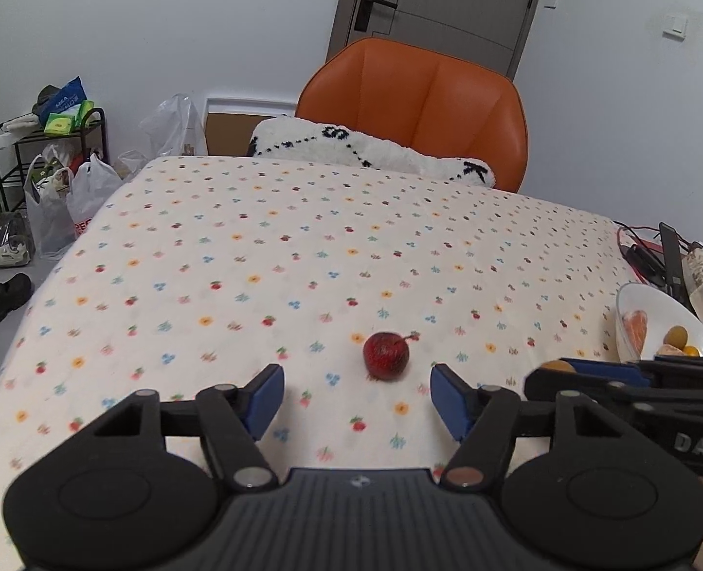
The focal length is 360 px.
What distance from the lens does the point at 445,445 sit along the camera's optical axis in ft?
0.546

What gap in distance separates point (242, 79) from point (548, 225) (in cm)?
141.2

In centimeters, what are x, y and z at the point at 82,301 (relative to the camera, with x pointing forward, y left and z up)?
(18.3, 17.1, -1.0)

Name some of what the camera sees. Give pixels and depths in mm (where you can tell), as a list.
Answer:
- fluffy white cushion (373,154): 644 mm
- orange chair (411,105): 698 mm
- little green-yellow fruit (677,336)
- tabletop (265,262): 248 mm
- small red fruit (386,355): 185 mm

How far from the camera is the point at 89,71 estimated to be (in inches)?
42.96

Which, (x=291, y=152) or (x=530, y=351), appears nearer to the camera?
(x=530, y=351)

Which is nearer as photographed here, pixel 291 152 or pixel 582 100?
pixel 291 152

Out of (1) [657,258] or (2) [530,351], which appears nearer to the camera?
(2) [530,351]

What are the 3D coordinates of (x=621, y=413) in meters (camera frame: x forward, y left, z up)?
(0.100, -0.100, -0.048)

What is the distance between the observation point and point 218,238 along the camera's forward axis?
25.9 cm

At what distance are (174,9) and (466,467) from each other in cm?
170.5

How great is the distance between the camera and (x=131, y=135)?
1360 mm

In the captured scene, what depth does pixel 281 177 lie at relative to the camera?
0.356m

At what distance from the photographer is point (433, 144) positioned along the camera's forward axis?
71.5cm

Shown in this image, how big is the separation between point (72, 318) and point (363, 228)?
237mm

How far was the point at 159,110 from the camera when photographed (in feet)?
3.616

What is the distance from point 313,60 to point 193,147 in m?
0.618

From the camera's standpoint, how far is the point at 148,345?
17.5 centimetres
